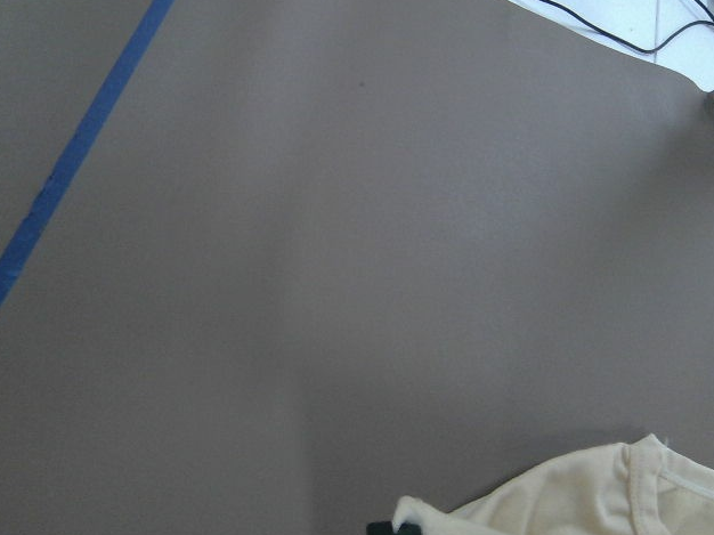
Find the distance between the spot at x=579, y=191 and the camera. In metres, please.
0.331 metres
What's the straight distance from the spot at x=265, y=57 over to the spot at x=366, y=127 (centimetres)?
6.9 centimetres
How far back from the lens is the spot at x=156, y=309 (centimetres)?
24.1 centimetres
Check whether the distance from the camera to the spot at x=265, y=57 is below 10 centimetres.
no
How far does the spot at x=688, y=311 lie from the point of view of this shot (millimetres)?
323 millimetres
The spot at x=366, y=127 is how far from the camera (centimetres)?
30.3 centimetres
